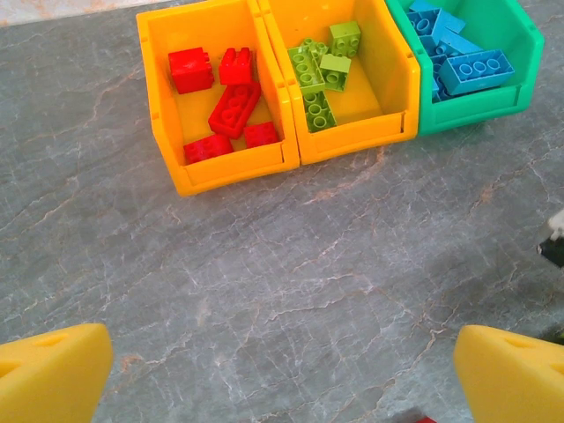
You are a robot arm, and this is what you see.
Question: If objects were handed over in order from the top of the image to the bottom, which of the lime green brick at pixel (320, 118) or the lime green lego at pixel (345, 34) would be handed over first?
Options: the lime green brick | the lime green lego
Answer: the lime green lego

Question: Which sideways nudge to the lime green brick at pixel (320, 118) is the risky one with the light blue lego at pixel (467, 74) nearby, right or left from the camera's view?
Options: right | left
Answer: right

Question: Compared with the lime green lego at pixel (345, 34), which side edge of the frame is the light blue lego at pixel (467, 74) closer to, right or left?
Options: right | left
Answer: right

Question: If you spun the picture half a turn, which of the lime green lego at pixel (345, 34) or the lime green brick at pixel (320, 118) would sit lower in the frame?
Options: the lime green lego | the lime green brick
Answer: the lime green lego

